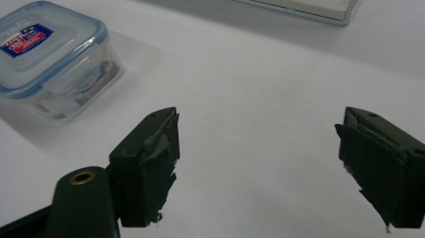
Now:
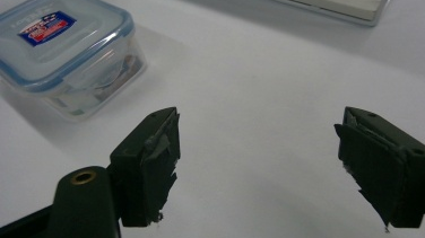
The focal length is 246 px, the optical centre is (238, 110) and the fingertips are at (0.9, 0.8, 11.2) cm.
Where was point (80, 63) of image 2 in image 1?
[58, 71]
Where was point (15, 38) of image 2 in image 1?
out of view
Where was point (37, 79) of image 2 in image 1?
[19, 87]
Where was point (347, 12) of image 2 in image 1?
[320, 13]
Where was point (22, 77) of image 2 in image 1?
[4, 85]
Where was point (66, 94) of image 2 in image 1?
[47, 99]
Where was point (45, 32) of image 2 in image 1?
[25, 43]
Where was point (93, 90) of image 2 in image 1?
[72, 95]
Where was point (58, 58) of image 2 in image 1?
[37, 67]
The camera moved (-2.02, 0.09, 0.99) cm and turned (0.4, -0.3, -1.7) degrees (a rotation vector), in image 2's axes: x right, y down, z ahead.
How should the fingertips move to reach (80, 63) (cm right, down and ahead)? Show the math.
Same point in image 1: (58, 71)
Lens distortion: small
Without the rotation = (58, 71) rotated by (-0.4, 0.3, 1.7) degrees = (61, 68)
Parallax in x = 61 - 80 = -19 px
Pixels from centre = 61 - 238 = -177 px
Depth = (focal length * move right - pixels from centre * move ahead) / parallax = (246 * (-2.02) - (-177) * 0.99) / (-19) = (-496.92 - (-175.23)) / (-19) = -321.69 / (-19) = 16.9 cm
Right of the camera = (x - centre x) * depth / focal length = (80 - 238) * 16.9 / 246 = -10.9 cm
Down from the camera = (y - centre y) * depth / focal length = (63 - 110) * 16.9 / 246 = -3.2 cm
Offset = (right, down, depth) - fingertips = (-10.9, -3.2, 16.9) - (0.9, 0.8, 11.2) = (-11.8, -4.0, 5.7) cm
Would the fingertips close on that exact spot? no
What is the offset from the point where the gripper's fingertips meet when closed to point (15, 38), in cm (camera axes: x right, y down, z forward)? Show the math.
Same point in image 1: out of view, so can't triangulate
Depth ≈ 18.5 cm
Right of the camera = (x - centre x) * depth / focal length = (15 - 238) * 18.5 / 246 = -16.8 cm
Down from the camera = (y - centre y) * depth / focal length = (38 - 110) * 18.5 / 246 = -5.4 cm
Offset = (right, down, depth) - fingertips = (-16.8, -5.4, 18.5) - (0.9, 0.8, 11.2) = (-17.7, -6.2, 7.3) cm
Would the fingertips close on that exact spot? no
